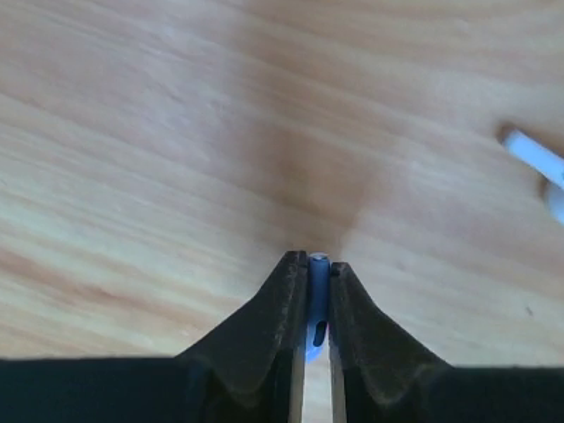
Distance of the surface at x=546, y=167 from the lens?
5.2 in.
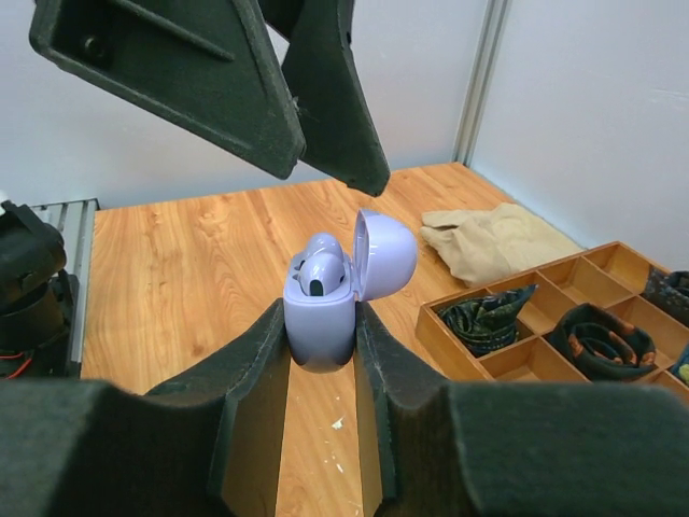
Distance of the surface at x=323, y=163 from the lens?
7.8 in.
